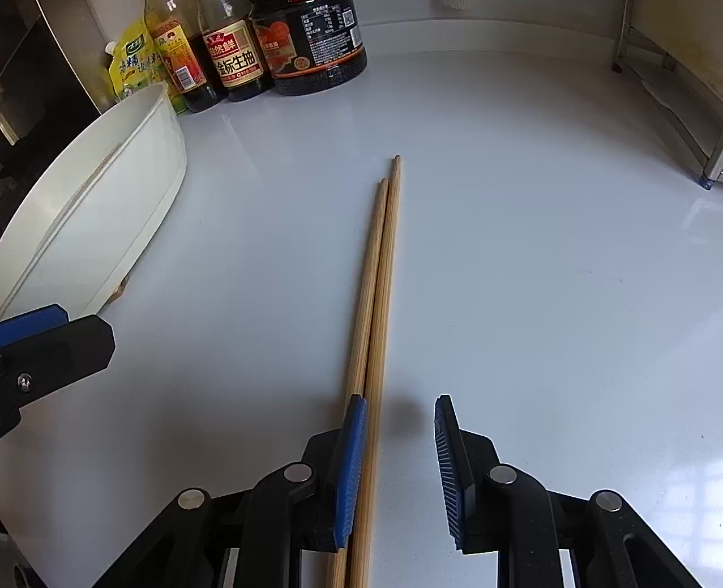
The actual distance between the point at column 221, row 326 and the point at column 424, row 361 is close to 107 millimetres.
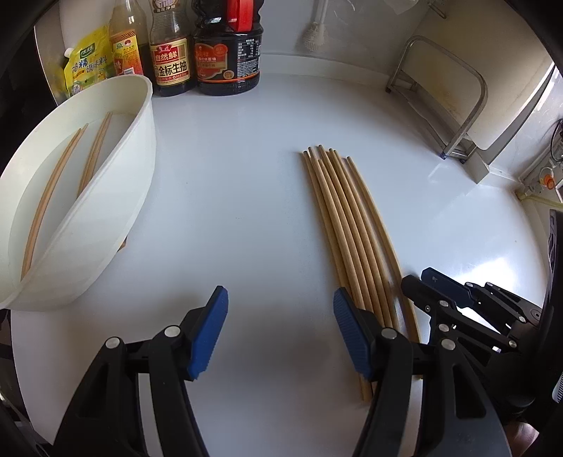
The actual distance between the point at column 291, row 133 and the point at column 169, row 123 is close to 159 millimetres.
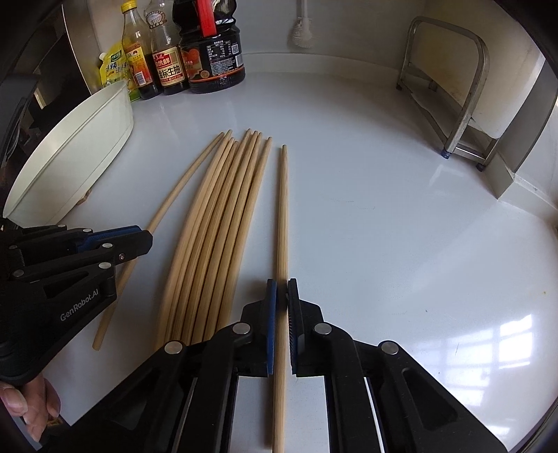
The actual distance between the point at column 404, row 293 and the point at column 154, row 210 is close to 205 millimetres.
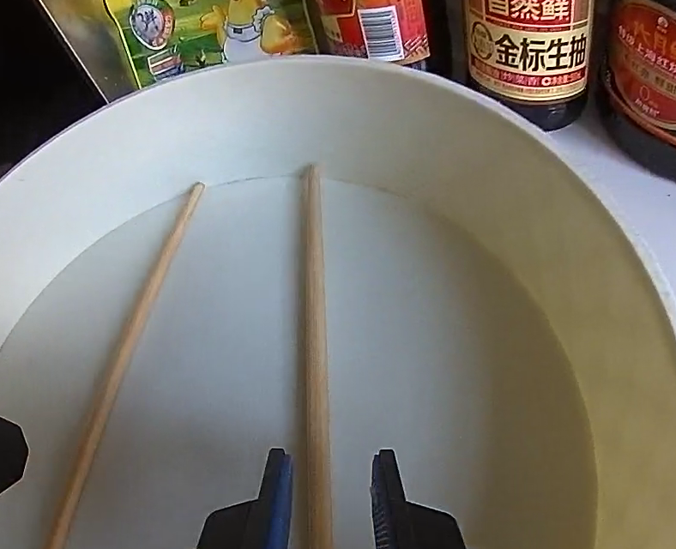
The actual distance between the point at column 110, row 48 and the point at column 182, row 256 is close to 173 millimetres.
